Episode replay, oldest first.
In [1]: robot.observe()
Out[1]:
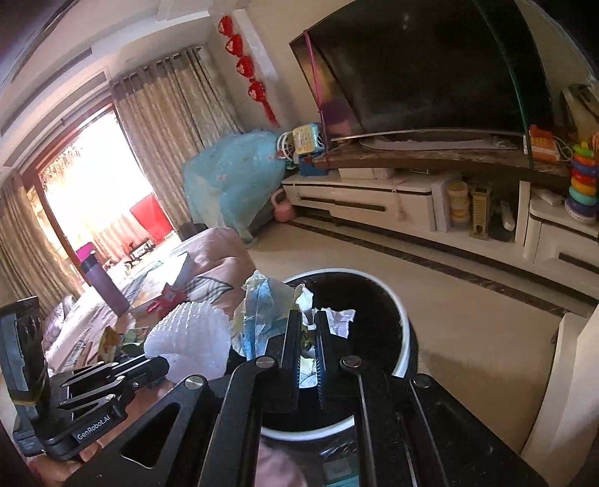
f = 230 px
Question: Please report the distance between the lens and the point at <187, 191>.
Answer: 203 centimetres.

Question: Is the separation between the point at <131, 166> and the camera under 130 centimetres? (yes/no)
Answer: No.

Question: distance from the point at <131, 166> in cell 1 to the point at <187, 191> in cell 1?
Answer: 150 centimetres.

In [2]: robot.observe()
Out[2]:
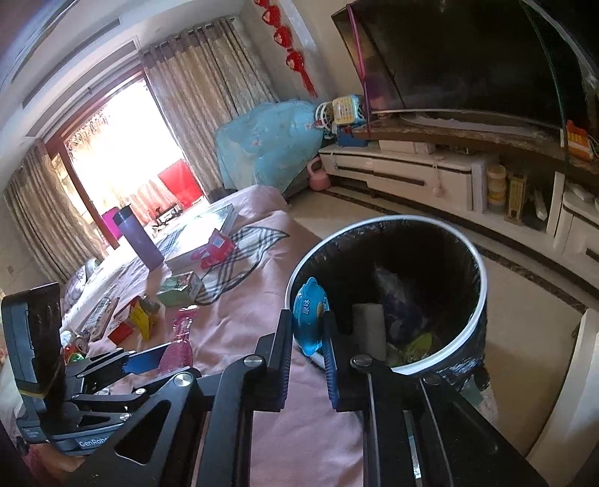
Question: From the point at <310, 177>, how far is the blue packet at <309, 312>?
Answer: 167 centimetres.

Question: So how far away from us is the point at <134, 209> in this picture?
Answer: 292 centimetres.

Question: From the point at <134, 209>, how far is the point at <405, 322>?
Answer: 399 centimetres.

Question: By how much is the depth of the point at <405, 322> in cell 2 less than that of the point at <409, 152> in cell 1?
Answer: 52 centimetres.

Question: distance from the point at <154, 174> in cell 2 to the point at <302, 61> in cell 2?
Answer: 276 centimetres.

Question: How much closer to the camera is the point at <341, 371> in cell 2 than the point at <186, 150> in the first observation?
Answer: 193 centimetres.

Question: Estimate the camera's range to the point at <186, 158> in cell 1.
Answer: 203 centimetres.

